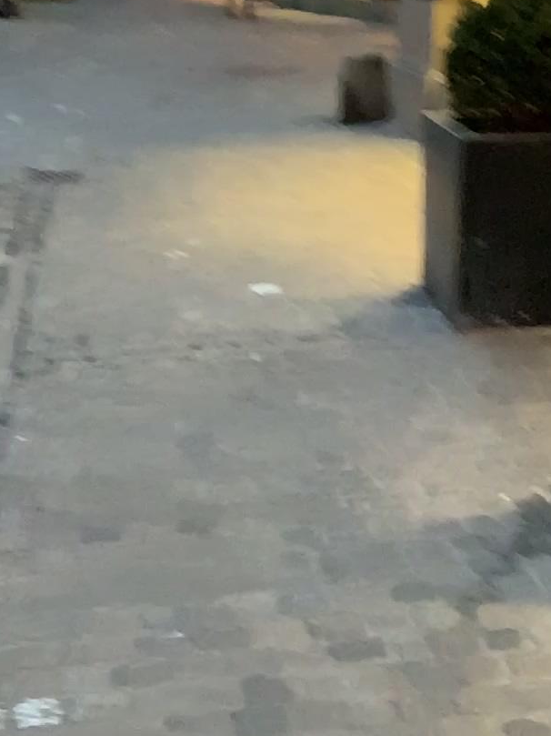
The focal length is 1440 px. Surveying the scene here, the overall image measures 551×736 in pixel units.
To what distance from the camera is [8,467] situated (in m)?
3.44

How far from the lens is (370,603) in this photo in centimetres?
275

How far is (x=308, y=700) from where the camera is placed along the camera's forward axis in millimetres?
2416

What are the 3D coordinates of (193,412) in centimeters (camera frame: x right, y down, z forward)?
(-21, 12, 378)

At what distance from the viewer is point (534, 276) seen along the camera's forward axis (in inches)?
175

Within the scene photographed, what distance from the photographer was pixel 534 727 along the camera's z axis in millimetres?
2311

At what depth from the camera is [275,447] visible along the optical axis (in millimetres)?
3530

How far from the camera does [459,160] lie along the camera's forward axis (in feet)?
14.2

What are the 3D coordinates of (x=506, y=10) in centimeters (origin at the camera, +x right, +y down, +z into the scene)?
(71, -109, 438)

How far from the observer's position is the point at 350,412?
148 inches

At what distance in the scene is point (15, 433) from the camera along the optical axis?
3650mm
